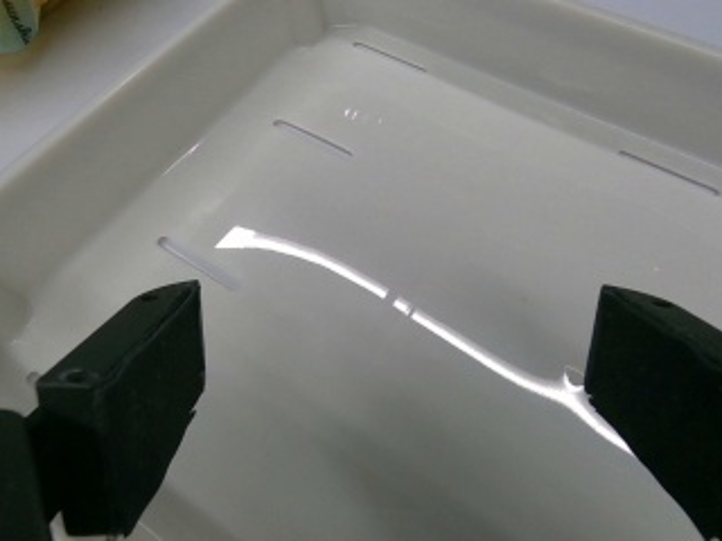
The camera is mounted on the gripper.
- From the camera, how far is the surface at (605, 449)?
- Around 5.3 inches
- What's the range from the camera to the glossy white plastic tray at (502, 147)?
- Around 7.2 inches
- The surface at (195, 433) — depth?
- Around 5.4 inches
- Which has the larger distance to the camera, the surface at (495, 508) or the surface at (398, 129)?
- The surface at (398, 129)
